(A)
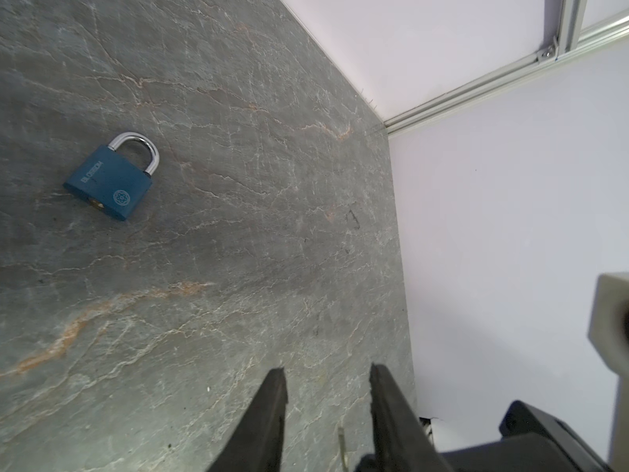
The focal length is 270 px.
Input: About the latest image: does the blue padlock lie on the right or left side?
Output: Left.
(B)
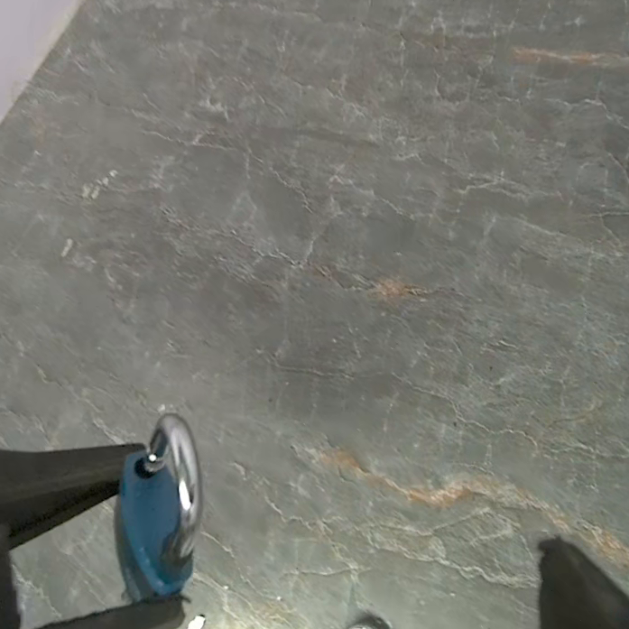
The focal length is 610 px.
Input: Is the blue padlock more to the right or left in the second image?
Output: Left.
